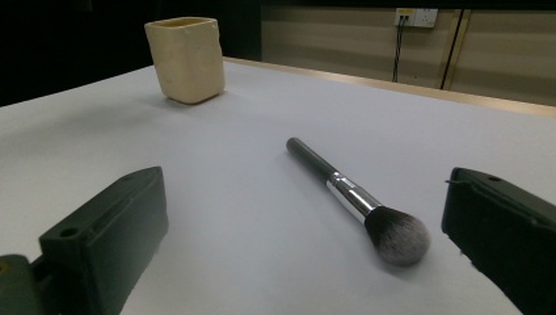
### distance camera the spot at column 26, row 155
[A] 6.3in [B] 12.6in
[B] 12.6in

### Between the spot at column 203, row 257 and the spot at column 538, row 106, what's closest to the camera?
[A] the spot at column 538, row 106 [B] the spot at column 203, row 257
[B] the spot at column 203, row 257

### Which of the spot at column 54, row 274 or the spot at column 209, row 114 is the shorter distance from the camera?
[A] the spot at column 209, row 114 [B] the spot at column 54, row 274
[B] the spot at column 54, row 274

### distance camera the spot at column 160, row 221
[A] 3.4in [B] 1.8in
[A] 3.4in

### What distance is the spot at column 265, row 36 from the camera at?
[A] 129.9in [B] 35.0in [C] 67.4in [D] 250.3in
[C] 67.4in

